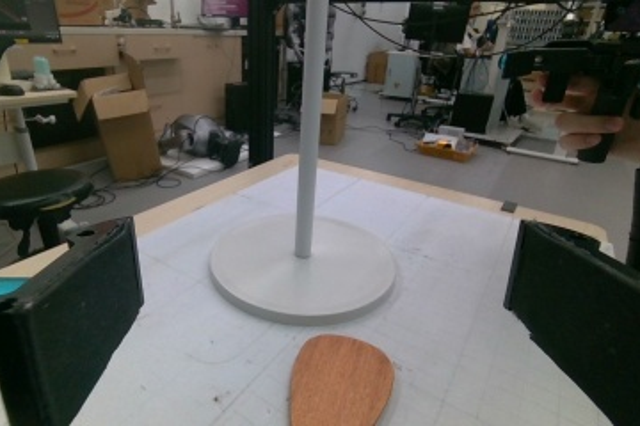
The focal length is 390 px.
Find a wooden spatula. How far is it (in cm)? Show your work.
Pixel: (344, 371)
Edge pixels: (292, 380), (392, 380)
Size in the image = 392 − 292 = 100 px
Real size ≈ 7.6 cm
Depth = focal length × real size / size in the image = 390 × 7.6 / 100 = 29.6 cm
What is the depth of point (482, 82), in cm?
340.7
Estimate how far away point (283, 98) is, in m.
3.98
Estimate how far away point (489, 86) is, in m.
3.37
